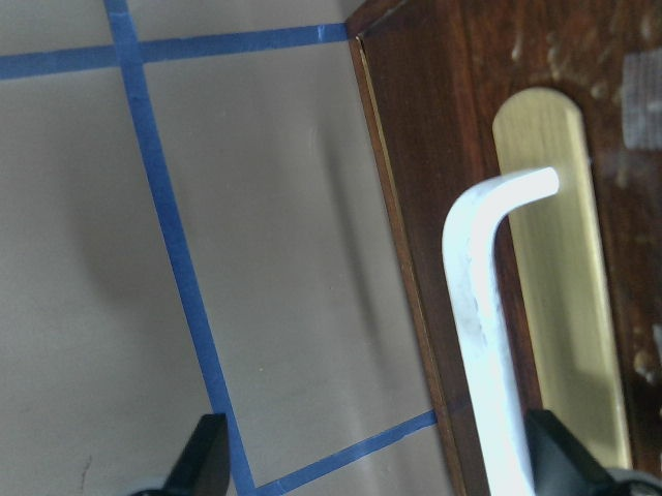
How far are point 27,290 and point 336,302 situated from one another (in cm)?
15.4

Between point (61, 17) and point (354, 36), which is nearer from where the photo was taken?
point (61, 17)

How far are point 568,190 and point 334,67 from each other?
0.167 metres

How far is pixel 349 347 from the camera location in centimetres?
28.3

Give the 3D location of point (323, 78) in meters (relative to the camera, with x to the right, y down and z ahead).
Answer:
(-0.006, -0.096, 0.267)

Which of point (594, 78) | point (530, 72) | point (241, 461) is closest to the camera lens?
point (594, 78)

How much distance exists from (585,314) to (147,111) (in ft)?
0.684

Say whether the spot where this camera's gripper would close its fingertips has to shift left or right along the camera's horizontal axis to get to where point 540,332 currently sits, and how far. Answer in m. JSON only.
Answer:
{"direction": "right", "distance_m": 0.058}

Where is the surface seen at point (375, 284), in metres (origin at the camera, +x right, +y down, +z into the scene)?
(0.025, 0.021, 0.287)

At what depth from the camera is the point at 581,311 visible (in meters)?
0.148

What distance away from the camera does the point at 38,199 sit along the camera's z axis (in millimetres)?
219

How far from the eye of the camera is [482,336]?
0.138m

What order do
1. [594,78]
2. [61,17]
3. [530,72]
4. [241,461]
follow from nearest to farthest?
[594,78], [530,72], [61,17], [241,461]

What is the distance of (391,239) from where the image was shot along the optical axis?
11.41 inches

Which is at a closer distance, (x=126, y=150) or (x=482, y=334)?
(x=482, y=334)

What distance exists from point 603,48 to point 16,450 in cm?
28.2

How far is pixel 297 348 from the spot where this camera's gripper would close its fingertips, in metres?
0.115

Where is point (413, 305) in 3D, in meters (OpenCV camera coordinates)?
(0.048, 0.034, 0.293)

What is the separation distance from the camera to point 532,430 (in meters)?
0.138

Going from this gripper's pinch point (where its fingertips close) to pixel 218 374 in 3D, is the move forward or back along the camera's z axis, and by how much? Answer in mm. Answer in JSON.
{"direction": "forward", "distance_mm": 95}

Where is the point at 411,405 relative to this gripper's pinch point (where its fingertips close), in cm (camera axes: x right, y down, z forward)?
(3.6, 4.1, 14.2)

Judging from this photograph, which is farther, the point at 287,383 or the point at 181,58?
the point at 287,383

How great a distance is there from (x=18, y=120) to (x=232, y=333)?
141 mm

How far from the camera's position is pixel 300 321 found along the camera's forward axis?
0.271 meters

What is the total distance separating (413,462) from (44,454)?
0.207m

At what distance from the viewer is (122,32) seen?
0.227 metres

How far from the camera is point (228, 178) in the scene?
250 mm
